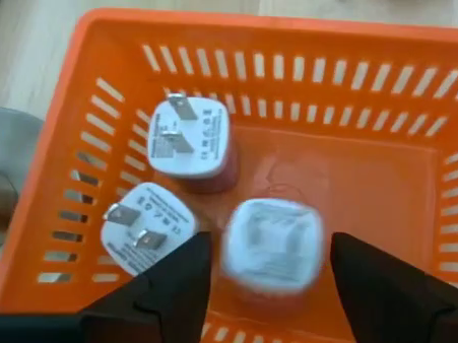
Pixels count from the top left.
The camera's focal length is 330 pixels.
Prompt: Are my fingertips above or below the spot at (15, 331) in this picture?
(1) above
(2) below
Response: 1

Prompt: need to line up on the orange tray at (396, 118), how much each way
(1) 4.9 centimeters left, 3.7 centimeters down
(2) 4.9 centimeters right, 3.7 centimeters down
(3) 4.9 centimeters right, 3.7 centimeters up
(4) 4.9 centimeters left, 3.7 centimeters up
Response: 3

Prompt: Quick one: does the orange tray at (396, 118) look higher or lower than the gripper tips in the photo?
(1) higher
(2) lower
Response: 1

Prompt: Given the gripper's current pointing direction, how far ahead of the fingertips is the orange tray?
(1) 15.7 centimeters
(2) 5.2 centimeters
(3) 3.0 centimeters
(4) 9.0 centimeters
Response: 3

